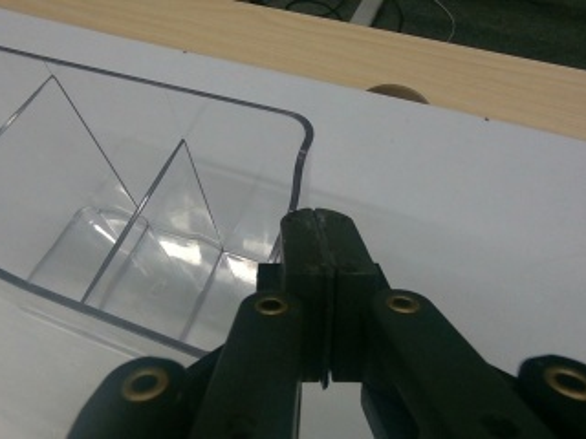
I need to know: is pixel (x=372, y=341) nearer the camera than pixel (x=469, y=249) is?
Yes
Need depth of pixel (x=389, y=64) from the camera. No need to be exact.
Approximately 30 cm
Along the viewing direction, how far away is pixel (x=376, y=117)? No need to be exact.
Approximately 24 cm
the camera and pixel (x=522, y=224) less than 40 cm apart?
Yes
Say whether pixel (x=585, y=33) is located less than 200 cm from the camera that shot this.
Yes
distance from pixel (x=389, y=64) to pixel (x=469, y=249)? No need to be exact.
Approximately 17 cm
